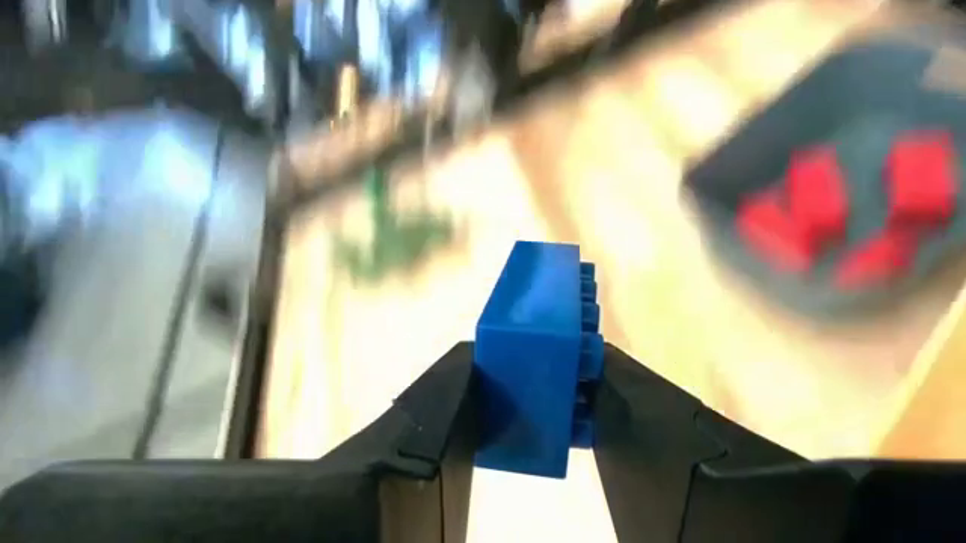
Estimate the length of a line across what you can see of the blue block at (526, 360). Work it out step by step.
True size ≈ 2.3 cm
Endpoints: (474, 360), (601, 360)
Size in the image = 601 − 474 = 127 px
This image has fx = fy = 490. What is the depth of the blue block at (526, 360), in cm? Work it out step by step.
Distance from the camera = focal length × true size ÷ size in the image = 490 × 2.3 ÷ 127 = 8.9 cm
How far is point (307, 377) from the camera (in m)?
0.515
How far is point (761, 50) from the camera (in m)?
0.536
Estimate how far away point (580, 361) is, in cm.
9.0
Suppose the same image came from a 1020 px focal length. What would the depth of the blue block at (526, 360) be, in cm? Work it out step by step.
Distance from the camera = focal length × true size ÷ size in the image = 1020 × 2.3 ÷ 127 = 18.5 cm
